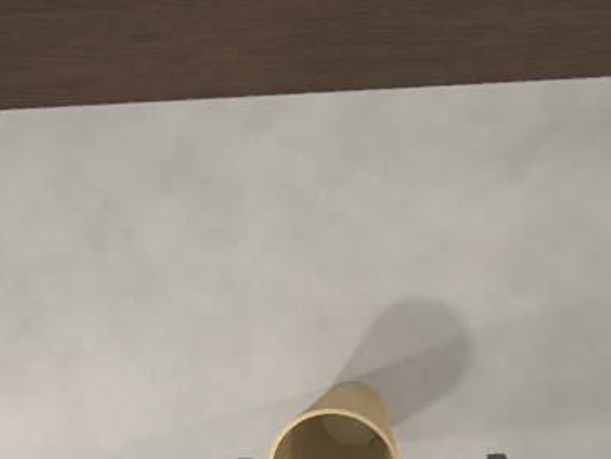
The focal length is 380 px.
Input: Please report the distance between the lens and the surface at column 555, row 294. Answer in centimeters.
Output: approximately 28.2 centimeters
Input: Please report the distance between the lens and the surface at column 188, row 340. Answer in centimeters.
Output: approximately 35.6 centimeters
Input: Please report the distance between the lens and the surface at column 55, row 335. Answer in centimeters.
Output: approximately 38.7 centimeters
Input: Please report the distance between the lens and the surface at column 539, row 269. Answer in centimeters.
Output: approximately 28.8 centimeters
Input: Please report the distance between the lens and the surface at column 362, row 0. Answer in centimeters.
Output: approximately 134.5 centimeters
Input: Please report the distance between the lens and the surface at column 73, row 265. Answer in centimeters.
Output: approximately 38.9 centimeters
